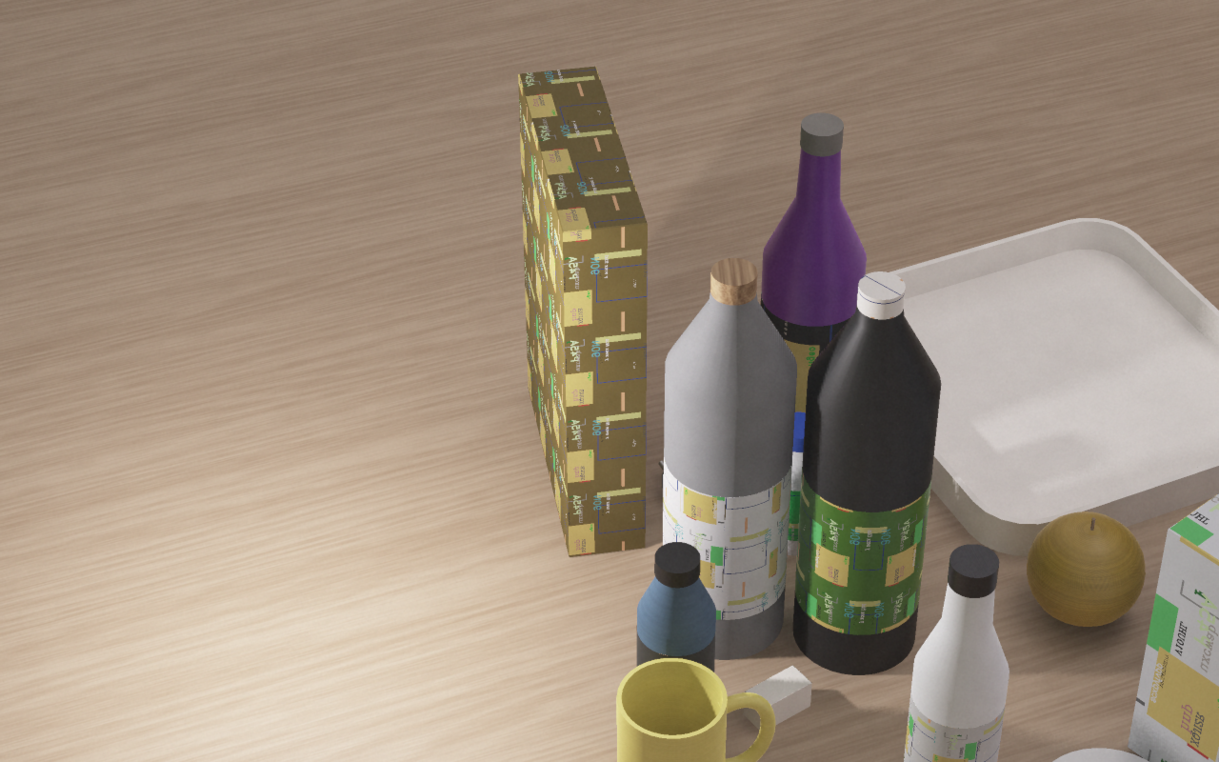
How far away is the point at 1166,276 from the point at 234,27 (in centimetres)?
94.0

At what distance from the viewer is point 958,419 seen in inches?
77.96

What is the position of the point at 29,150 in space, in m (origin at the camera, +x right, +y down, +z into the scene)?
(-0.529, -0.210, 2.285)

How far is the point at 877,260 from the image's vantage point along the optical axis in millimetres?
2149

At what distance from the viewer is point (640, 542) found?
1.866 metres

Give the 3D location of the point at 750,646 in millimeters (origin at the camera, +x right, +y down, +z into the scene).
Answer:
(100, 188, 1778)

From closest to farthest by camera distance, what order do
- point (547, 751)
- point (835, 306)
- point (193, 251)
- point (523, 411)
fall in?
point (547, 751), point (835, 306), point (523, 411), point (193, 251)

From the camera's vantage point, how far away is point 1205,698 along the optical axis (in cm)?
163.0

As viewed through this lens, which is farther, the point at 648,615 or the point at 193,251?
the point at 193,251

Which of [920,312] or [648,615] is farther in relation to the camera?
[920,312]

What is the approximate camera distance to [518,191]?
87.80 inches

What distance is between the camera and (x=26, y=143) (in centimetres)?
229.3

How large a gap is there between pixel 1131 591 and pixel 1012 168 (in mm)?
595

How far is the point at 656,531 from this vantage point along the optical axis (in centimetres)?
188.5

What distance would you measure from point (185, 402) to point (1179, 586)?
0.819 m

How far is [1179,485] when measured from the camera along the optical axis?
1.885 m

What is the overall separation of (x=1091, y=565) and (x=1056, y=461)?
0.646 ft
